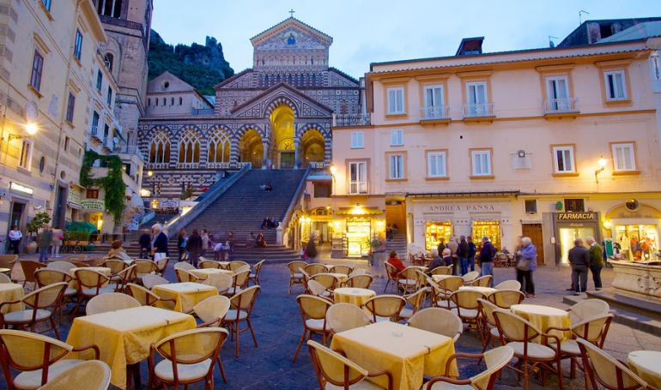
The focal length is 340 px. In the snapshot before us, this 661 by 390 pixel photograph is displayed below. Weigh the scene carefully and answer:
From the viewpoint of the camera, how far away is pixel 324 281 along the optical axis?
6.88m

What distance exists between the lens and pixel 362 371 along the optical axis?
254 cm

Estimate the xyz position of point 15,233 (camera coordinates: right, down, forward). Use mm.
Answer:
(-11263, 1383, 12266)

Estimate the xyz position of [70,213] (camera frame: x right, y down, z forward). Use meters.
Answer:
(-13.81, 1.00, 18.22)

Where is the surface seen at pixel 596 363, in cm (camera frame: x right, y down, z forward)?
(226, 143, 291)

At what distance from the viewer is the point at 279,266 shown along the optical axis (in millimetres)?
13945

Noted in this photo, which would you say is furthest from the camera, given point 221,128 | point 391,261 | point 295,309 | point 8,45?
point 221,128

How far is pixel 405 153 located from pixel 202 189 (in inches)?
904

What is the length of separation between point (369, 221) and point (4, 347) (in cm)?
1657

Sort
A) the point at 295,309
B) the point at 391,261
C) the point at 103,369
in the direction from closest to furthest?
the point at 103,369 → the point at 295,309 → the point at 391,261

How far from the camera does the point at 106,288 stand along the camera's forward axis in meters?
6.24

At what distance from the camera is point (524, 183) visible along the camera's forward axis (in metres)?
17.1

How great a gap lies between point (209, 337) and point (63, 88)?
1790cm

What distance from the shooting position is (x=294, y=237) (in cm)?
1973

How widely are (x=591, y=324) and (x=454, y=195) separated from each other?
13798 millimetres

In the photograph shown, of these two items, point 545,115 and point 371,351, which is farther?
point 545,115

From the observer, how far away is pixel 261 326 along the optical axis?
5812 millimetres

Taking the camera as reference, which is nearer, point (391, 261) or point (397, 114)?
point (391, 261)

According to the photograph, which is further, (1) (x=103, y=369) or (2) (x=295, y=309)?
(2) (x=295, y=309)

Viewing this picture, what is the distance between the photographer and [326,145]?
111ft

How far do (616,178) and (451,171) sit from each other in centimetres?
758

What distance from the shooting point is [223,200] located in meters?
21.7

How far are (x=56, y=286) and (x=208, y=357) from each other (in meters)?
2.83
